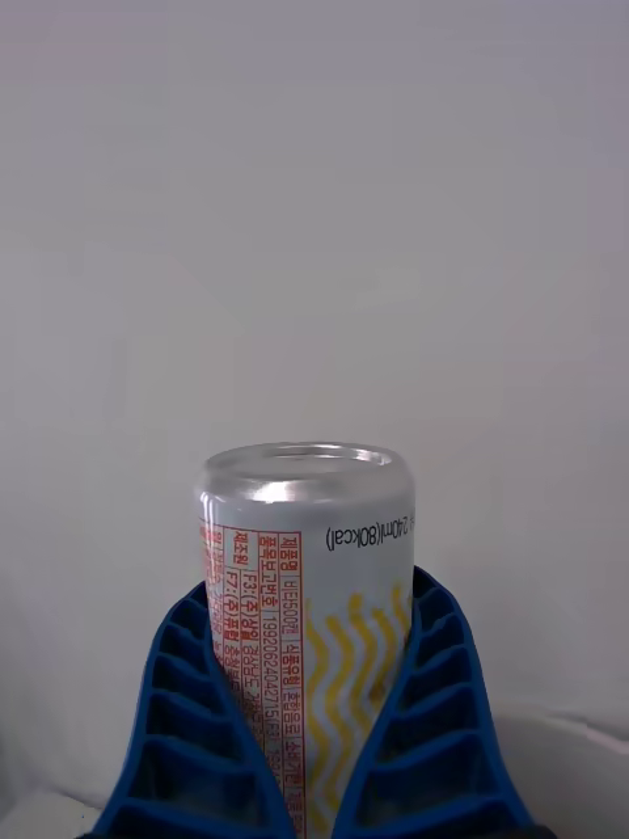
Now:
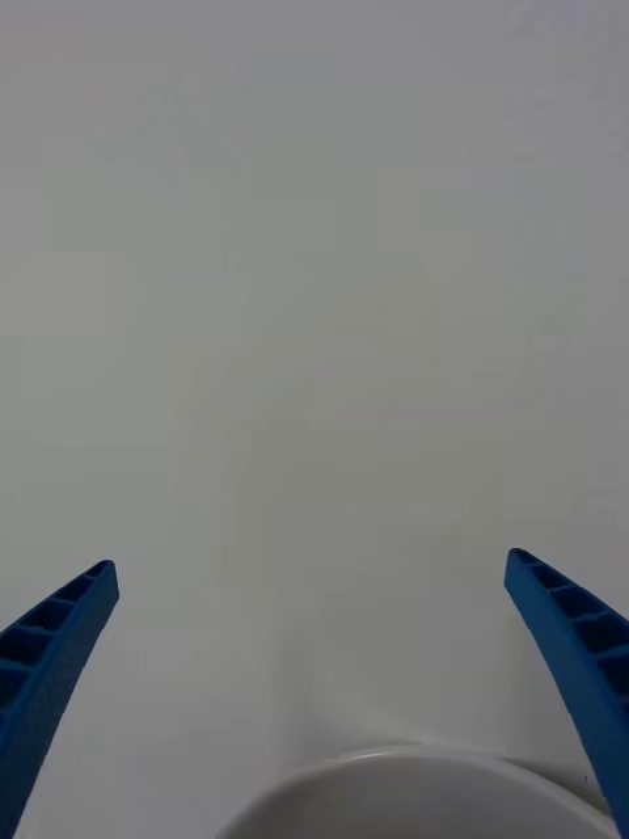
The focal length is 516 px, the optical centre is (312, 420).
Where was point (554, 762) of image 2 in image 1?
[601, 712]
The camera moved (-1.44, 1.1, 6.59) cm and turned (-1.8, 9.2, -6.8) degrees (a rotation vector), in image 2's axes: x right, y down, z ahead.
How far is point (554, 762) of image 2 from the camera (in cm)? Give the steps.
Match in image 1: (601, 712)
Lens distortion: small
Without the rotation = (601, 712) rotated by (1.8, -9.2, 6.8) degrees = (465, 697)
Disparity in x = 465 - 554 = -89 px
Pixels from centre = 465 - 312 = 153 px
Depth = (focal length * move right - pixels from centre * move ahead) / disparity = (516 * (-1.44) - 153 * 6.59) / (-89) = (-743.04 - 1008.27) / (-89) = -1751.31 / (-89) = 19.7 cm
